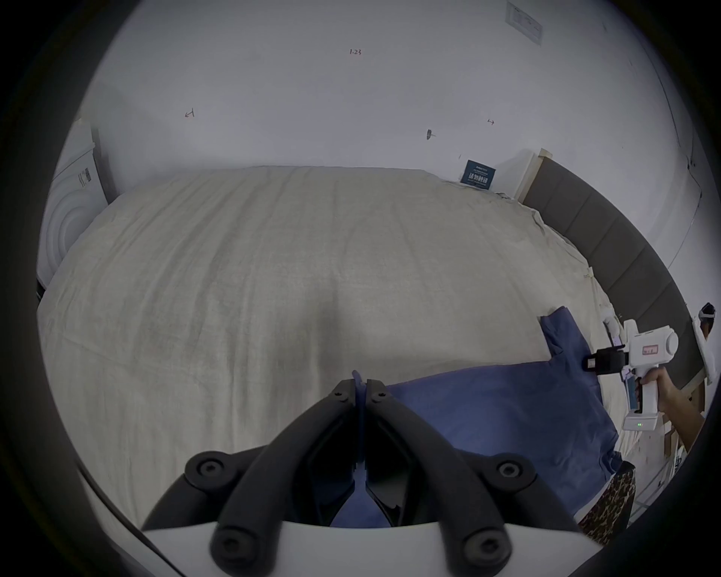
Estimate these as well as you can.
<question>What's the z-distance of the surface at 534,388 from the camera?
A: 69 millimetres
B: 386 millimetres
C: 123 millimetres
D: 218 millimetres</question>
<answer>D: 218 millimetres</answer>
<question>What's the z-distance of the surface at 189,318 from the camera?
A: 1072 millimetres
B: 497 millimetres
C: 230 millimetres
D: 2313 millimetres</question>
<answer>C: 230 millimetres</answer>
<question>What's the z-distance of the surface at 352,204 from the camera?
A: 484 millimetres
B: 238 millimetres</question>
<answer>A: 484 millimetres</answer>
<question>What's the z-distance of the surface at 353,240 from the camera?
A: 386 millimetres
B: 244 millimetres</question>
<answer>A: 386 millimetres</answer>
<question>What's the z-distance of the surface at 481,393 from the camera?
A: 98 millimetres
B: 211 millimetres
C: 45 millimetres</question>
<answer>B: 211 millimetres</answer>
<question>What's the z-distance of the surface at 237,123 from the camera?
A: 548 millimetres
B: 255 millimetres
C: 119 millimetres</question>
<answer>A: 548 millimetres</answer>
